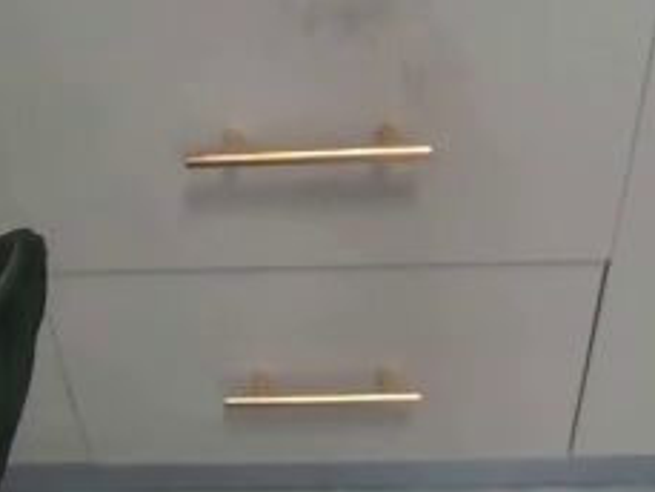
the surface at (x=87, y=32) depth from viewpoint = 55.0 centimetres.
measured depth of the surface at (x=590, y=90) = 57.0 centimetres.
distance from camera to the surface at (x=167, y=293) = 68.7 centimetres.
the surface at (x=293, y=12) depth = 54.2 centimetres.
